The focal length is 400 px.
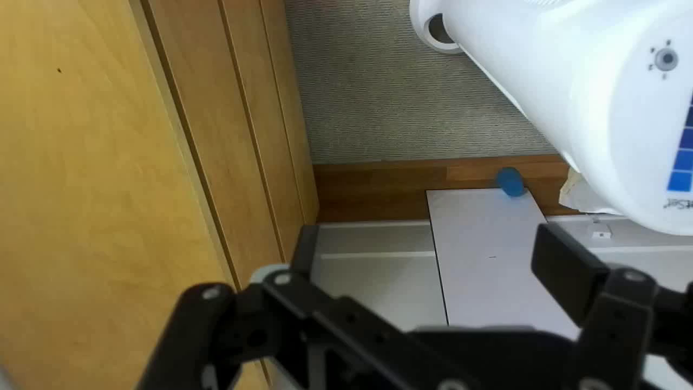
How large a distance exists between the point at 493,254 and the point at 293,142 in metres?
0.619

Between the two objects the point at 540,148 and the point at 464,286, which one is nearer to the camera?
the point at 464,286

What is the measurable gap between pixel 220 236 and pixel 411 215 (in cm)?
90.1

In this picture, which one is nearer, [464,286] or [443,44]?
[464,286]

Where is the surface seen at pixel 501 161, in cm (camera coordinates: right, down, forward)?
(48.8, -11.5, 127.8)

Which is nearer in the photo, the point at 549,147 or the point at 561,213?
the point at 549,147

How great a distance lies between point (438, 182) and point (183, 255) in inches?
36.93

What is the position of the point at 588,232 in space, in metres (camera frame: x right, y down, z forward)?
(0.791, 0.117, 1.317)

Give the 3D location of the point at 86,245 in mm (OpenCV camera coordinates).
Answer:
(-373, 69, 565)

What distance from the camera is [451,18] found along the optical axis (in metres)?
0.709

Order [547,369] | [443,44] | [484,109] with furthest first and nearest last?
[484,109] → [443,44] → [547,369]

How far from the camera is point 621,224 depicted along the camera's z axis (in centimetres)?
134.5

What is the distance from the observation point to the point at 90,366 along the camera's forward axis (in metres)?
0.704

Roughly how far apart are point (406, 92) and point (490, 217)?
0.456 meters

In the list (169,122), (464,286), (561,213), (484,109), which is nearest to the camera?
(169,122)

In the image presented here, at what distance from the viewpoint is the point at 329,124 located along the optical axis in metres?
1.250

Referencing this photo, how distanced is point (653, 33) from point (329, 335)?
0.836 ft

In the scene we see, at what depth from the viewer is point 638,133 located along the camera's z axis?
0.752 ft

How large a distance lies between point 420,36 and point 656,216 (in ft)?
3.201

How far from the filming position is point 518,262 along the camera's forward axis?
105.4 cm

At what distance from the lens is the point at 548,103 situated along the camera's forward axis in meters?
0.293

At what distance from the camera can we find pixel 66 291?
0.613 meters

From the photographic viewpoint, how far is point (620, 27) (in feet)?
0.771
